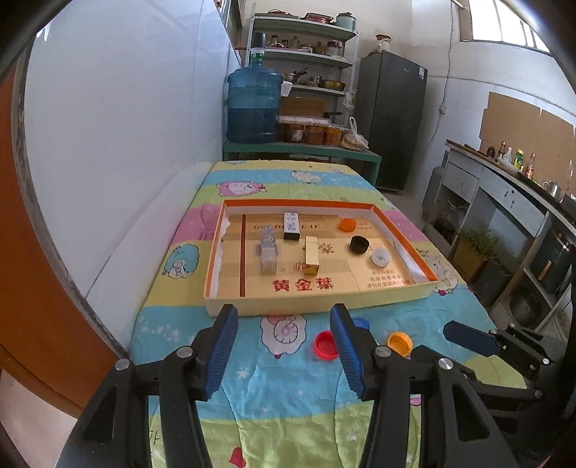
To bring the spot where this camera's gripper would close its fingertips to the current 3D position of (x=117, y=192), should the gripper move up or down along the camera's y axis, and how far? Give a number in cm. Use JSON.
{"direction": "up", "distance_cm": 9.8}

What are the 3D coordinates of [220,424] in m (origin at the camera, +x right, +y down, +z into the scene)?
(-0.054, 0.144, 0.137)

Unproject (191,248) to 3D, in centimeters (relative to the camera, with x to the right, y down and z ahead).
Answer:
(-14.3, -0.4, 31.6)

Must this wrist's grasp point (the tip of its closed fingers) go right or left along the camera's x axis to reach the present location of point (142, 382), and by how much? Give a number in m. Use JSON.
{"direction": "left", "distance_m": 0.055}

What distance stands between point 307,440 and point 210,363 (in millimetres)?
136

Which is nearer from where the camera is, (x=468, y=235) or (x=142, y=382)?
(x=142, y=382)

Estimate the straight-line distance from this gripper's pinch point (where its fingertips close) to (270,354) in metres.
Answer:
0.095

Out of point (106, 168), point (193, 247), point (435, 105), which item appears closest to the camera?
point (106, 168)

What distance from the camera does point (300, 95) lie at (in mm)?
1829

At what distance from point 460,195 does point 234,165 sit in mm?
1352

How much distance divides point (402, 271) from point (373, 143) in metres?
1.936

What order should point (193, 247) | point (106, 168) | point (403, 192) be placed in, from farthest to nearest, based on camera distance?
point (403, 192), point (193, 247), point (106, 168)

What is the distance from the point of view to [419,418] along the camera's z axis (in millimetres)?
139

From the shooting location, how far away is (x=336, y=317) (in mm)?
107

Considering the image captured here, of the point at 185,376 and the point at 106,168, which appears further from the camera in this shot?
the point at 106,168

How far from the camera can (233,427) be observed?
0.137 meters

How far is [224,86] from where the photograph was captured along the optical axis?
29.79 inches

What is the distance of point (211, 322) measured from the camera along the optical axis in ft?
0.721

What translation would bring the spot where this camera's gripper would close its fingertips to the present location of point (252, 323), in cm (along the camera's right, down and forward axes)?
(-3.4, 4.1, 9.3)

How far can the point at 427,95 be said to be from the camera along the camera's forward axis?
1.516m

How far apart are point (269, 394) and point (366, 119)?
221.8 centimetres

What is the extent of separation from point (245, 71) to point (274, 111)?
254 millimetres

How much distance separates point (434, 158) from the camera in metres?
1.722

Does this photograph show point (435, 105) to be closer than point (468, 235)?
No

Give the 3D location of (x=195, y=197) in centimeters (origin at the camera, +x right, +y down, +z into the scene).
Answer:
(-20.6, -12.3, 46.7)

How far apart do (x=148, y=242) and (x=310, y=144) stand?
99.5 centimetres

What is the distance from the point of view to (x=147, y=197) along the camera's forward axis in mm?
254
